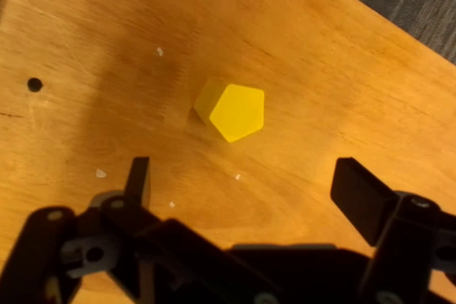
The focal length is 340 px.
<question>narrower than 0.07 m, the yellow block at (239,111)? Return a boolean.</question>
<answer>true</answer>
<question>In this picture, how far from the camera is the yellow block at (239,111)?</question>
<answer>It's roughly 22.4 cm from the lens.</answer>
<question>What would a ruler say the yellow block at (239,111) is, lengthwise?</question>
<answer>My estimate is 5.2 cm.</answer>
